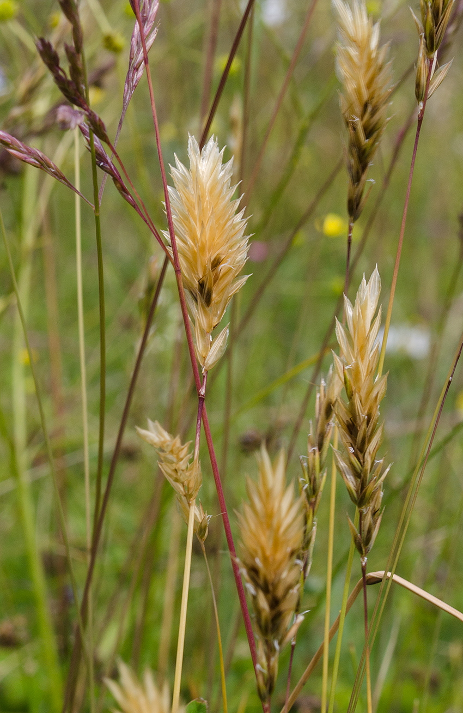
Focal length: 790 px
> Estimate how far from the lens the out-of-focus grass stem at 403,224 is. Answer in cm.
12.0
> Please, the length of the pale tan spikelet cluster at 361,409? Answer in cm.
4.0
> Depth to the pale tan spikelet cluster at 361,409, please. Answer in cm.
11.3
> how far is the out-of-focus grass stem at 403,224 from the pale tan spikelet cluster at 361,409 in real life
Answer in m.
0.030
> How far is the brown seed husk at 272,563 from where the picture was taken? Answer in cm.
9.8
